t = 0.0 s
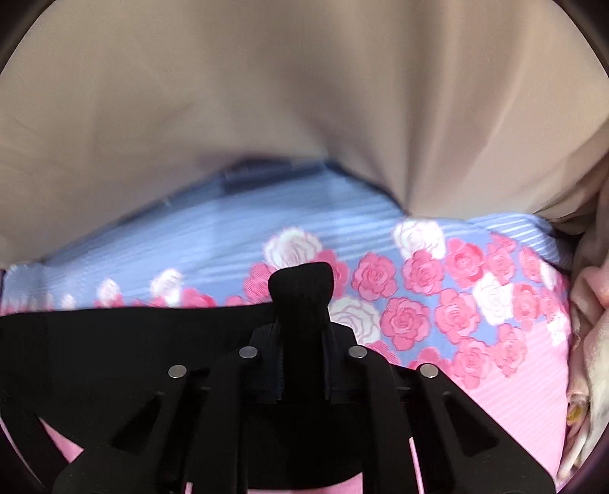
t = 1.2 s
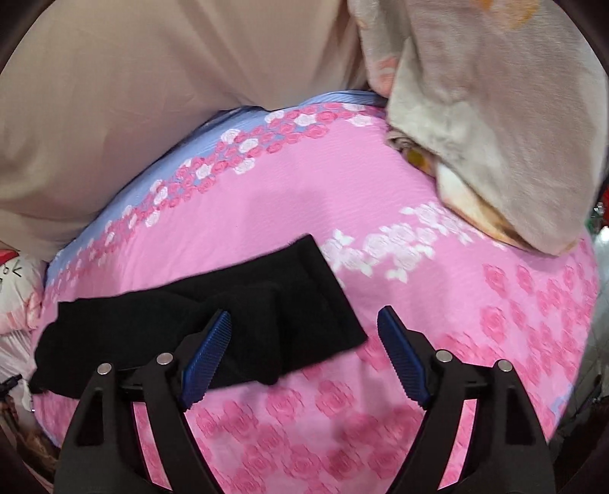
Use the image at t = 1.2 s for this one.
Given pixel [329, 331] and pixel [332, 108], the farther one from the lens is pixel [332, 108].
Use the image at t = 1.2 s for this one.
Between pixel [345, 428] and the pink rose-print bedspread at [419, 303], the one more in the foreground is pixel [345, 428].
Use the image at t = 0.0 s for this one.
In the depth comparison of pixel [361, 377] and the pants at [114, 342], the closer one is pixel [361, 377].
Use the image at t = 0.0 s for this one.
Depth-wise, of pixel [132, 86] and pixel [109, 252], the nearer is pixel [132, 86].
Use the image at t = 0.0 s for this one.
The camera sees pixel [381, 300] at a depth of 129 mm.
